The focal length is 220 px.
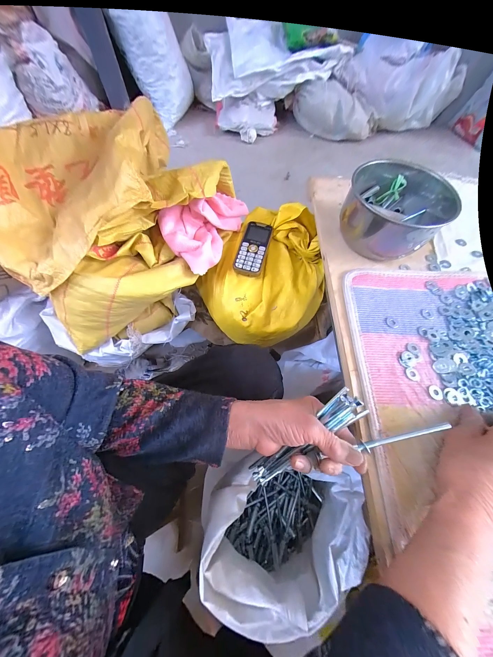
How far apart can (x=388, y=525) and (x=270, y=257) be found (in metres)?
0.45

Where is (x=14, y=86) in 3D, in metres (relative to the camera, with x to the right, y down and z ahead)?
(-1.043, -1.086, 1.000)

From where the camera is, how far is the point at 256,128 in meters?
1.74

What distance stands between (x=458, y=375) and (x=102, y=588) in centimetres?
47.4

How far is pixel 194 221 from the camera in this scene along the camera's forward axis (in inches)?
17.74

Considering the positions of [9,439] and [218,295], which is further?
[218,295]

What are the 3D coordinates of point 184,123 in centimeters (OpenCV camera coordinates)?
(-43.7, -145.4, 157.8)

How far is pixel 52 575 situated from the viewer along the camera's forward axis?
16.8 centimetres

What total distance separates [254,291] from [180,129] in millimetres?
1777

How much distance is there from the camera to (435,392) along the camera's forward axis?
304mm

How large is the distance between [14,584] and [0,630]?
0.93 inches

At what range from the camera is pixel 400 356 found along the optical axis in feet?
1.06

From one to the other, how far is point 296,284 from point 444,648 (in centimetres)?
44.1

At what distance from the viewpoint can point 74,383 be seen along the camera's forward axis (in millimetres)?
252

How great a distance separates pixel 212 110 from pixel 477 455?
2.07 metres

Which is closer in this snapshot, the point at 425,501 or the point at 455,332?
the point at 425,501

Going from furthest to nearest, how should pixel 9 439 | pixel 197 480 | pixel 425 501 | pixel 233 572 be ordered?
pixel 197 480 > pixel 233 572 > pixel 425 501 > pixel 9 439

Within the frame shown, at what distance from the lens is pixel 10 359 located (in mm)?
199

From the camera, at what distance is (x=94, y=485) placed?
0.23 metres

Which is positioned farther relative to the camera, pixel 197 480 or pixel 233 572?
pixel 197 480

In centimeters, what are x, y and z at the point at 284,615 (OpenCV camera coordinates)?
(5.3, 39.8, 30.9)

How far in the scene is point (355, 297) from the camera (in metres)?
0.36

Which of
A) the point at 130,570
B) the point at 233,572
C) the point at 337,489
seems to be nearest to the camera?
the point at 130,570
